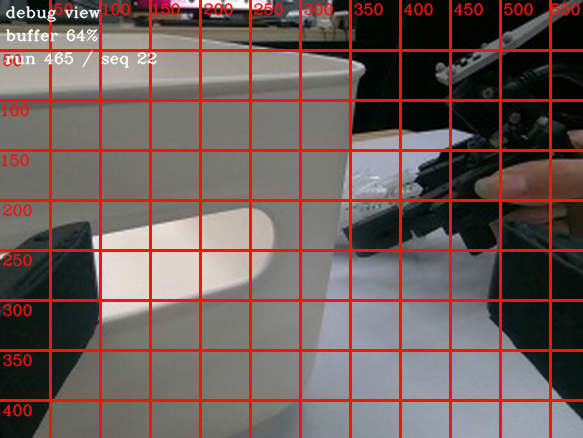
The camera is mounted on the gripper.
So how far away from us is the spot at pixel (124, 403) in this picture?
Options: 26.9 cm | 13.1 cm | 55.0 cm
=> 13.1 cm
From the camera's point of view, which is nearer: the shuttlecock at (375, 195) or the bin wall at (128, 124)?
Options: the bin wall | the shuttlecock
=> the bin wall
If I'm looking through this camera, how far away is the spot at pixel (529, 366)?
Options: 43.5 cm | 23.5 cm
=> 23.5 cm
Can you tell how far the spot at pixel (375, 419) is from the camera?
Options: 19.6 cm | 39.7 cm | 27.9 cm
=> 19.6 cm
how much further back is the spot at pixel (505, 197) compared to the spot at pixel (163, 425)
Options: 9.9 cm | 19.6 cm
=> 9.9 cm
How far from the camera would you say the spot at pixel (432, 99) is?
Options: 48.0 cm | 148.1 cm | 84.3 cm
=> 148.1 cm
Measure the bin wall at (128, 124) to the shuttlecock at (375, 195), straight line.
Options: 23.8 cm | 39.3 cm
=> 23.8 cm
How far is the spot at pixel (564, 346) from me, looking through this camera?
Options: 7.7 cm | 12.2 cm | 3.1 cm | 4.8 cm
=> 7.7 cm
